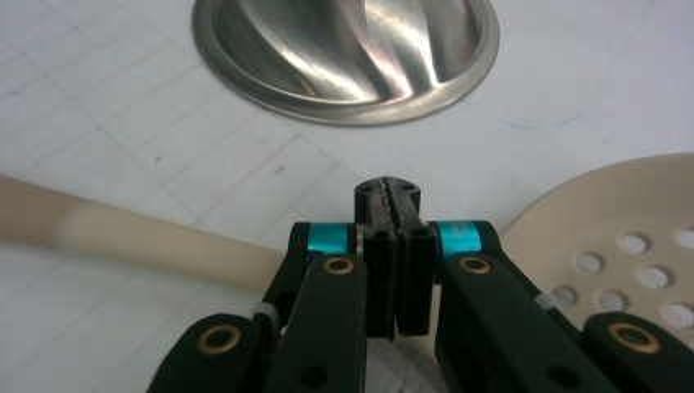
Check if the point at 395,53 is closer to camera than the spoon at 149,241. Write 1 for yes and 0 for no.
0

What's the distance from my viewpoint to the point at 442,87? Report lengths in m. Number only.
0.144

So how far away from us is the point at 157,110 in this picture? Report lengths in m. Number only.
0.138

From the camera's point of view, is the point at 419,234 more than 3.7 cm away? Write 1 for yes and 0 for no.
1

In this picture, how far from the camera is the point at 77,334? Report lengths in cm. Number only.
9.8

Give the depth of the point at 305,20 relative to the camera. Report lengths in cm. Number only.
15.8

